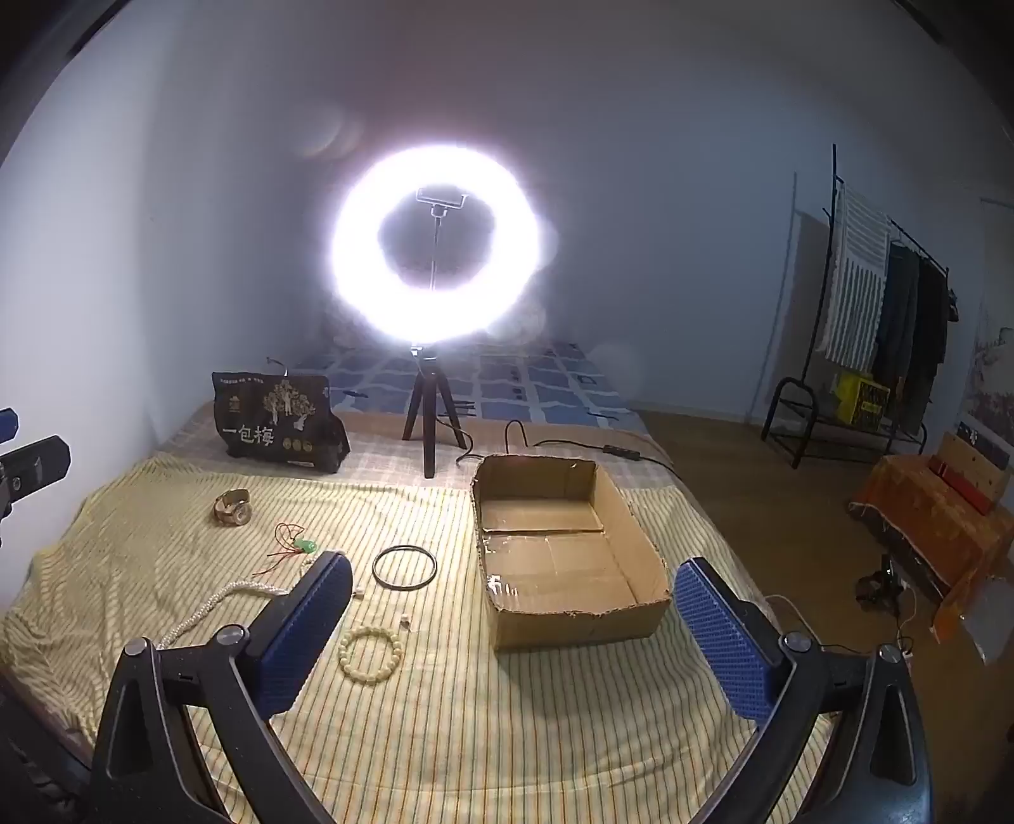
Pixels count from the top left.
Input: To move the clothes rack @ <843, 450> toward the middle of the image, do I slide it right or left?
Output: left
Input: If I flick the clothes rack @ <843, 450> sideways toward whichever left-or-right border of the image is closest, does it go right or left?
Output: right
